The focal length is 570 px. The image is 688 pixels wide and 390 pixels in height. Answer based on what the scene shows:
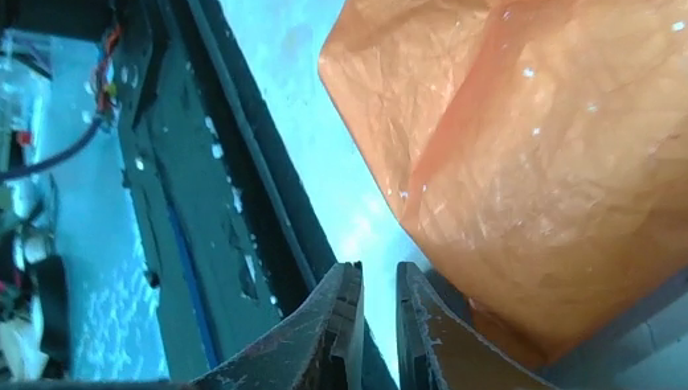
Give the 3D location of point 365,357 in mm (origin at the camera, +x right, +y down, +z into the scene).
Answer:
(7, 48, 170)

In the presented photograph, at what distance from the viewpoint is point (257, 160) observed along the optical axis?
25.1 cm

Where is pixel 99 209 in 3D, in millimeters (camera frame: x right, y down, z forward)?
(-189, 11, 460)

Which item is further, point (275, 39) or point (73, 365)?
point (73, 365)

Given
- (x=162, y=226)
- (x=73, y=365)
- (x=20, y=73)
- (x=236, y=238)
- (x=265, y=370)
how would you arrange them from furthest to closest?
1. (x=20, y=73)
2. (x=73, y=365)
3. (x=162, y=226)
4. (x=236, y=238)
5. (x=265, y=370)

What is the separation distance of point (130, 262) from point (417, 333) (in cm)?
32.1

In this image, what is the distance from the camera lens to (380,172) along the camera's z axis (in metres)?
0.14

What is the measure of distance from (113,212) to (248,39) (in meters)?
0.23

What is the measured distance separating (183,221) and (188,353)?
2.62 inches

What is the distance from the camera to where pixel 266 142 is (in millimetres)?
240

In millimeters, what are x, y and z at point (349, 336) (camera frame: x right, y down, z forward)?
(1, 26, 105)

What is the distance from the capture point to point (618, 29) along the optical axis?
7.4 centimetres

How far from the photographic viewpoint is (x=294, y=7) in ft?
0.69

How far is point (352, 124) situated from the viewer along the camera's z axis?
0.14 metres

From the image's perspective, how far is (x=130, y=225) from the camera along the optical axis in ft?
1.26

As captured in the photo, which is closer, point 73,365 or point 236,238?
point 236,238

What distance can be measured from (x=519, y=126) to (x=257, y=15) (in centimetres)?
17.1

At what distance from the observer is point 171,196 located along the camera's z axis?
31.4cm

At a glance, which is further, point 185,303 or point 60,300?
point 60,300

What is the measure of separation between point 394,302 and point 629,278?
0.264 ft

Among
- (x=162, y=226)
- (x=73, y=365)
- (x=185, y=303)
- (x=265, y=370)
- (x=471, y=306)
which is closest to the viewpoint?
(x=265, y=370)

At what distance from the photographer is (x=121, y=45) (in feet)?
1.26

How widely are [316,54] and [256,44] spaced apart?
52mm
